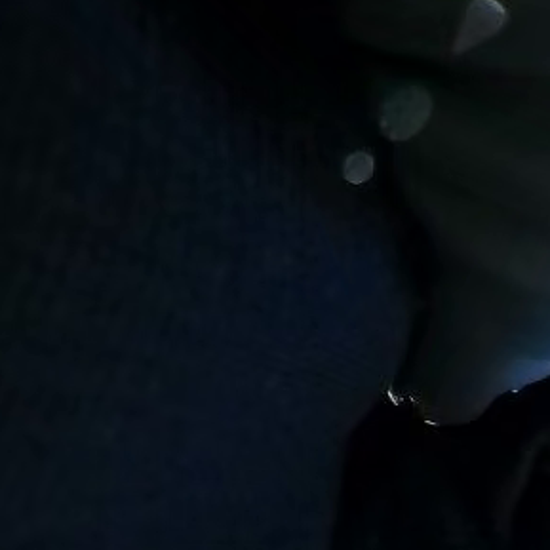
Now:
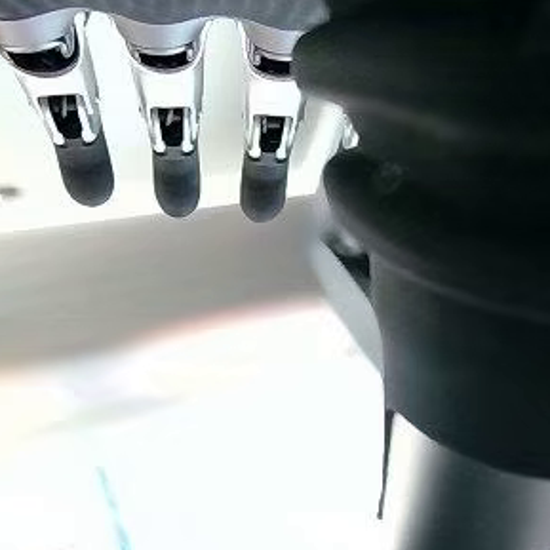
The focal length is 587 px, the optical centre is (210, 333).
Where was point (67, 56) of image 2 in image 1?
moved
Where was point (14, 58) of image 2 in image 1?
moved
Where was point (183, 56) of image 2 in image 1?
moved
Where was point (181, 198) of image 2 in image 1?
moved
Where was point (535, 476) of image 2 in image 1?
on the gripper
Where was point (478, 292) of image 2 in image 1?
on the gripper
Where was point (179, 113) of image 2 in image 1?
moved
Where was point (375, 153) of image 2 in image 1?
on the gripper
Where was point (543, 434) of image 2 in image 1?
on the gripper
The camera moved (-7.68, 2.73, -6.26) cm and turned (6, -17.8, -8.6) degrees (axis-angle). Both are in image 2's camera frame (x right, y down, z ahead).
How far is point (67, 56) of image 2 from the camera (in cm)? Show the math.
In image 1: it moved, so can't triangulate
Estimated depth ≈ 11.0 cm
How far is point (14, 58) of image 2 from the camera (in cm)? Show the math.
In image 1: it moved, so can't triangulate
Estimated depth ≈ 12.0 cm
